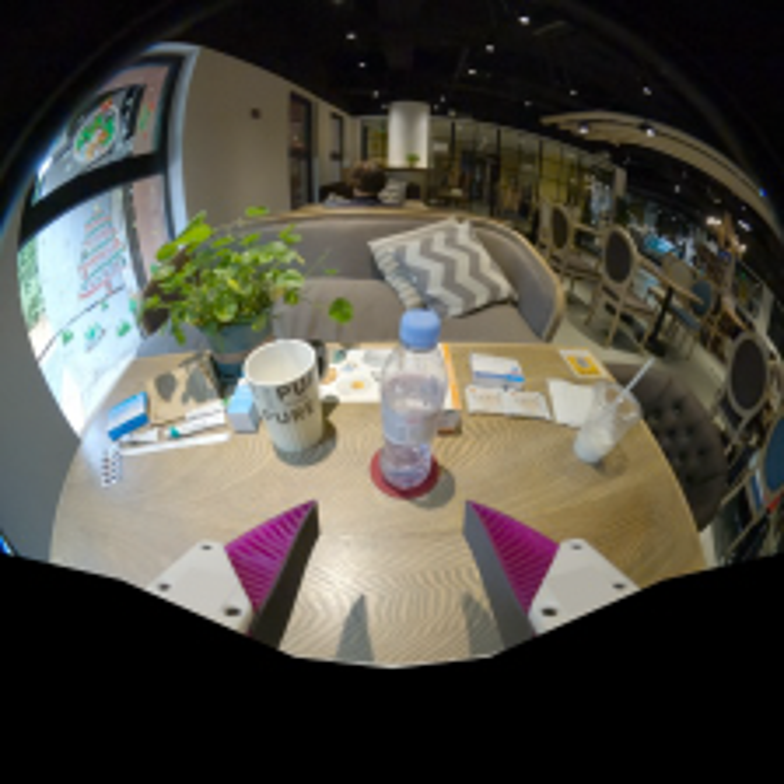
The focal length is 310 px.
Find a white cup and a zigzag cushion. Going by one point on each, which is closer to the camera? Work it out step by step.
White cup: at (285, 407), depth ~ 33.6 cm
Zigzag cushion: at (449, 267), depth ~ 113.3 cm
Comparison: 33.6 < 113.3
Closer to the camera: white cup
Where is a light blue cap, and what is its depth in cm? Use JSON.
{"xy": [418, 327], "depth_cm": 22.7}
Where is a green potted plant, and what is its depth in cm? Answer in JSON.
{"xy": [225, 285], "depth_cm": 38.7}
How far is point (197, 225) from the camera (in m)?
0.318
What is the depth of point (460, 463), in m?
0.399
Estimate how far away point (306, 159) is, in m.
3.141
